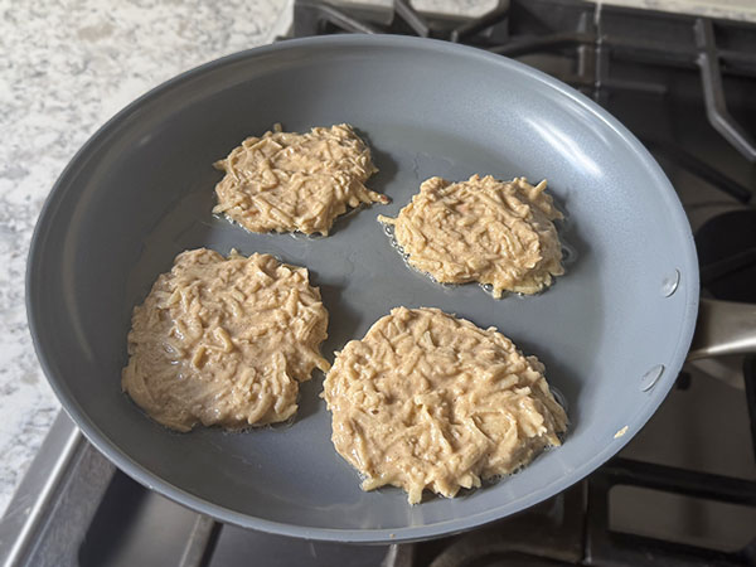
Along the viewing direction, how far away is the frying pan at <360, 267> (cm)?
=> About 52.2 centimetres from the camera.
Tell me if the shredded apple in batter at <439, 403> is farther away than point <456, 100>.
=> No.
Check: the pan rim at <353, 534> nearer than 20 centimetres to camera?
=> No.
For my depth test, please say which of point <715, 0> and point <130, 227> is the farther object.
=> That would be point <715, 0>.
what's the real distance the frying pan at <360, 267> to the pan rim at <353, 534>
(in cm)
=> About 15.3 centimetres.
From the camera, how far is point <112, 139> (cm)?
=> Somewhere near 51.3 centimetres.
